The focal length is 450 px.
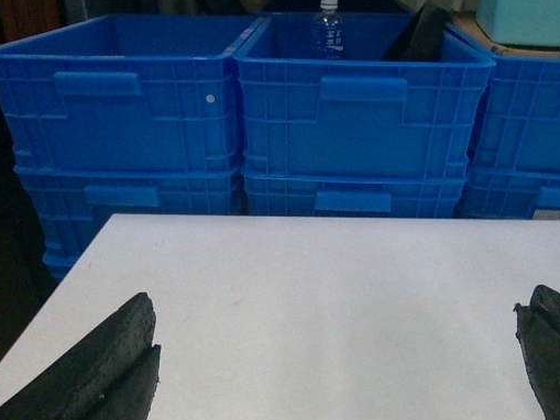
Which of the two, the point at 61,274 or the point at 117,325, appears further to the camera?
the point at 61,274

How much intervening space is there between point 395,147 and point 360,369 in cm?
30.1

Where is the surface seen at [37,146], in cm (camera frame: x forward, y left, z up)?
(60.4, 32.0, 8.4)

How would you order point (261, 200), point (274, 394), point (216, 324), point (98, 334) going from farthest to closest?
point (261, 200)
point (216, 324)
point (274, 394)
point (98, 334)

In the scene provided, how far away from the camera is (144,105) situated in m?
0.559

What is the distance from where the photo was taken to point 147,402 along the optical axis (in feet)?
0.354

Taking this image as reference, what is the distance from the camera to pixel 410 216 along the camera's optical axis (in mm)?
624

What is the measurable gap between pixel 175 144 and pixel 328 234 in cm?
23.1

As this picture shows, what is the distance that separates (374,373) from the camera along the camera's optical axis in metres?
0.386

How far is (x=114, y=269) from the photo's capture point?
0.522 meters

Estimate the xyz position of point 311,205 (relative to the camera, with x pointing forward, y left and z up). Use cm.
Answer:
(62.6, -4.5, 0.7)

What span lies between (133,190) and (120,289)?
16.7 cm

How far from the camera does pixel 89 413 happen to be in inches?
2.99

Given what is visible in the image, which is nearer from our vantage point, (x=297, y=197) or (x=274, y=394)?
(x=274, y=394)

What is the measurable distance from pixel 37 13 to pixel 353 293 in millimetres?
758

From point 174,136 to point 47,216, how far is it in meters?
0.241

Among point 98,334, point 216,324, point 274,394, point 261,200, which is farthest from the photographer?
point 261,200

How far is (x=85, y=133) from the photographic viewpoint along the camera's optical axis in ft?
1.922

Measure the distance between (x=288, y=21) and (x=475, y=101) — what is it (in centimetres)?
46.9

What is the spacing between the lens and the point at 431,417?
346mm

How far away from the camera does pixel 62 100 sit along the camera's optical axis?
0.563 metres

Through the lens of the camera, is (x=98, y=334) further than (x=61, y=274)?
No

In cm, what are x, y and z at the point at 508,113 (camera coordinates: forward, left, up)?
(57.5, -30.4, 12.9)
